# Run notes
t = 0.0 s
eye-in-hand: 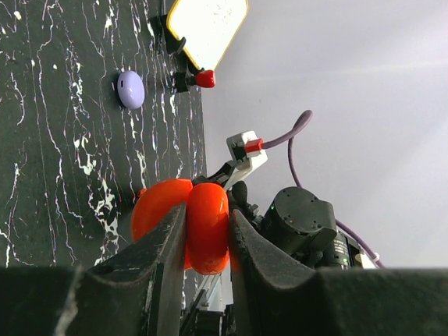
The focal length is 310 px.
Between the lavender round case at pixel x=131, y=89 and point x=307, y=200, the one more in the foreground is point x=307, y=200.
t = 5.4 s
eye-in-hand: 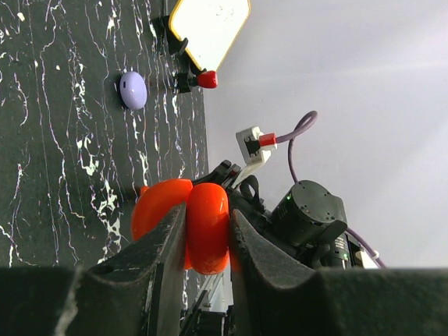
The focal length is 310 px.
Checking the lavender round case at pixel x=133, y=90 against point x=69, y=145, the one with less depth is point x=69, y=145.
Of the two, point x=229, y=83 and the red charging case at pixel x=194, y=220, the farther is point x=229, y=83.
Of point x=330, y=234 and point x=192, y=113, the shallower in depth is point x=330, y=234.
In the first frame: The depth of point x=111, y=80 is 0.374 meters.
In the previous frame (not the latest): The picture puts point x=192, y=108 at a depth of 0.732 meters.
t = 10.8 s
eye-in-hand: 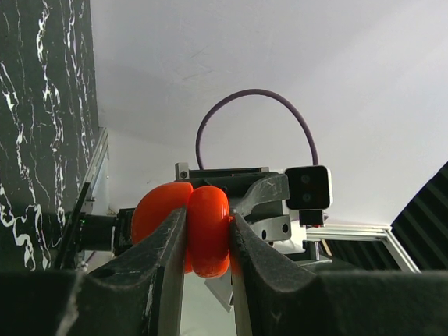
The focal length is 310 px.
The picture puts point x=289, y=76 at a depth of 0.677 meters.
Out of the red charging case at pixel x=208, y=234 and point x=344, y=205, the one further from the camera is point x=344, y=205.
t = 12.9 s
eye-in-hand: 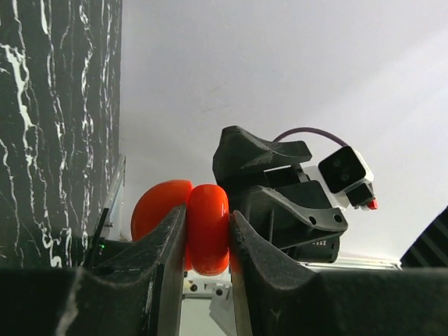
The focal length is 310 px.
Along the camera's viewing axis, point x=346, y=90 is 0.692 meters out.
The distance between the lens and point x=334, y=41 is 0.636 meters.
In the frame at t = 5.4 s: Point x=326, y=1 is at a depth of 0.779 meters.
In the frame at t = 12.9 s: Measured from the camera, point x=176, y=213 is 0.129 meters away.
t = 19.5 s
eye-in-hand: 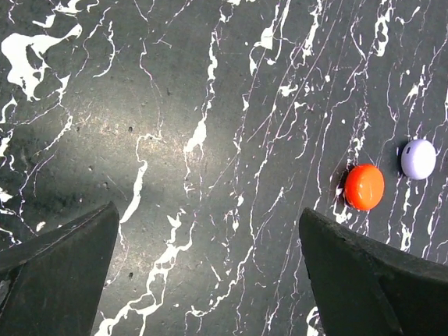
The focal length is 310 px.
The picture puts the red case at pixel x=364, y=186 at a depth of 0.318 meters.
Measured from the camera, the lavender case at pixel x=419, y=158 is 0.366 meters away.
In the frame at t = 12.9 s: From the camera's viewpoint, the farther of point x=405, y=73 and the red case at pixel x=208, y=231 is point x=405, y=73.
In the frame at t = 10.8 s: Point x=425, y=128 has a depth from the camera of 0.804 meters.
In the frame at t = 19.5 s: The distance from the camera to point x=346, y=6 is 0.317 meters.
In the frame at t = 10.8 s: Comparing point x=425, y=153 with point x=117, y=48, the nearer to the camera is point x=117, y=48.
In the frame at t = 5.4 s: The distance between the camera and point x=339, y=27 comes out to 0.780 meters.
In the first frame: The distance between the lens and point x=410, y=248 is 0.801 meters.
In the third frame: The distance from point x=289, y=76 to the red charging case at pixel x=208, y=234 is 0.609 meters.
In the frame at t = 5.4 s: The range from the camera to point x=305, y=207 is 0.322 meters.
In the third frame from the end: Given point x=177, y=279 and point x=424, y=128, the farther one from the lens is point x=424, y=128.
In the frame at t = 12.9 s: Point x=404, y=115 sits 0.738 meters from the camera.
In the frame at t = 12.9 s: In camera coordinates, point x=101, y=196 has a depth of 0.533 meters.
